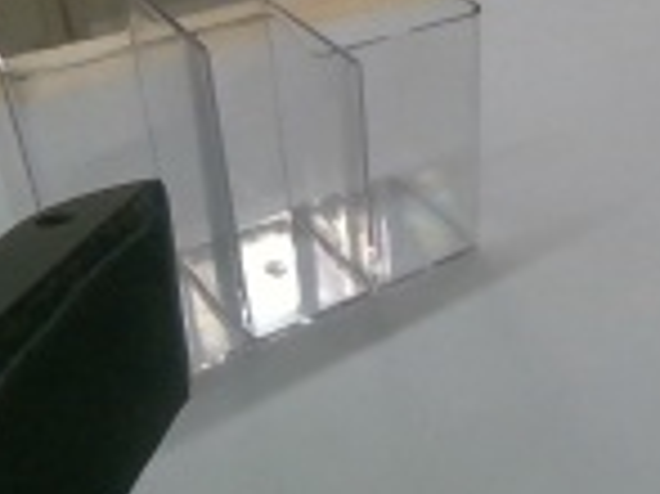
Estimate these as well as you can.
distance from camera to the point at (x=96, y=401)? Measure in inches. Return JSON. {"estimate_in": 3.2}
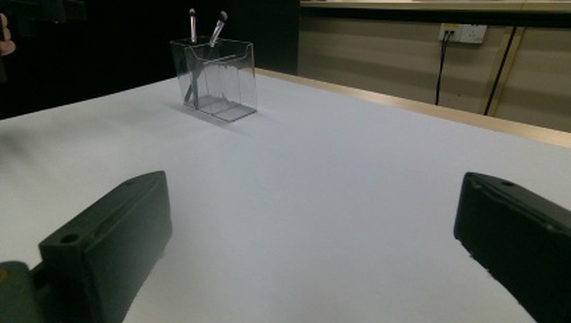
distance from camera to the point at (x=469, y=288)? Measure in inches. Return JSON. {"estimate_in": 7.3}
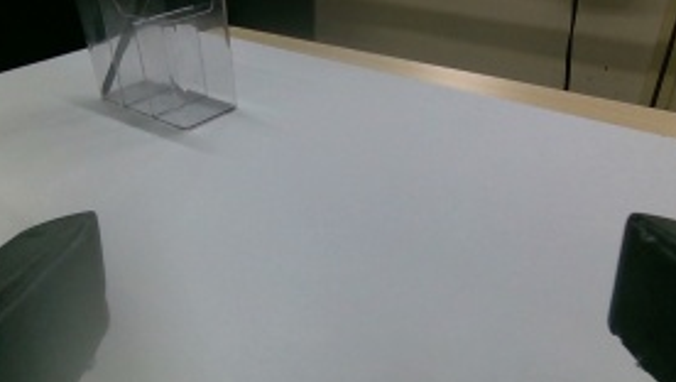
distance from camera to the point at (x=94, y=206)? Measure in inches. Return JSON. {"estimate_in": 12.8}
